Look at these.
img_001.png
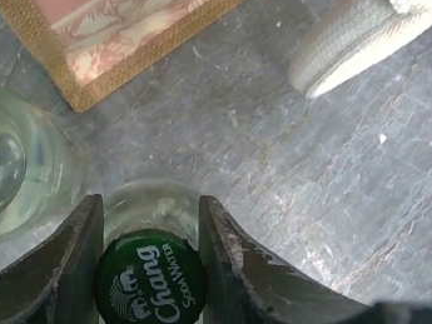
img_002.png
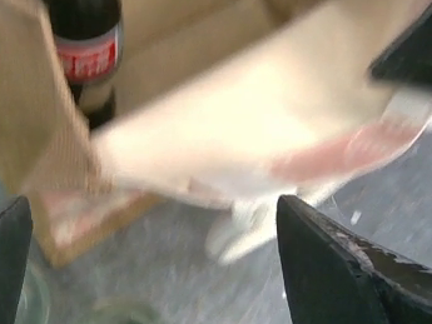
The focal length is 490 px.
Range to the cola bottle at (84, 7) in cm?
Approx. 27.2 centimeters

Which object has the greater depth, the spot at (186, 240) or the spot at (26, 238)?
The spot at (186, 240)

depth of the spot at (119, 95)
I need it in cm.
Approx. 44.4 centimeters

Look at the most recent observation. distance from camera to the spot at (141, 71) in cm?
Approx. 45.8 centimeters

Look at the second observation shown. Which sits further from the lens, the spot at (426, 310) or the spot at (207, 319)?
The spot at (207, 319)

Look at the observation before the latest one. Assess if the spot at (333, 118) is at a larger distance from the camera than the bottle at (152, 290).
Yes

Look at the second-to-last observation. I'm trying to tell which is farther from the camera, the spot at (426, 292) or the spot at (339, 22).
The spot at (426, 292)

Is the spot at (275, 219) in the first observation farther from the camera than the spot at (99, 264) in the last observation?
No

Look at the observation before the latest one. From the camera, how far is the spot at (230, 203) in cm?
Approx. 29.8 centimeters

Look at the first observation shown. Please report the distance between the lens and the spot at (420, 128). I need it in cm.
Approx. 32.0 centimeters

